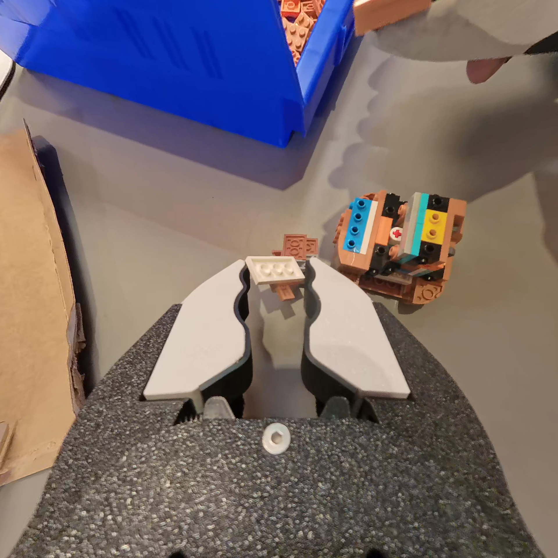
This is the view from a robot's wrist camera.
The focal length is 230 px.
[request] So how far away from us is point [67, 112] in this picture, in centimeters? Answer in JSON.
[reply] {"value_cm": 20.7}
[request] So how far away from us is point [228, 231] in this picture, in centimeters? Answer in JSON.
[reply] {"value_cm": 17.7}
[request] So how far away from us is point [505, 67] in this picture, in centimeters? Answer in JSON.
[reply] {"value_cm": 18.4}
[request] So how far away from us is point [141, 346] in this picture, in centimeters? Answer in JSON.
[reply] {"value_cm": 7.5}
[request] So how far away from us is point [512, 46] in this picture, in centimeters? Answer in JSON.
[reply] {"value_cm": 7.6}
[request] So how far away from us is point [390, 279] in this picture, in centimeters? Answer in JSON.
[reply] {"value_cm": 14.9}
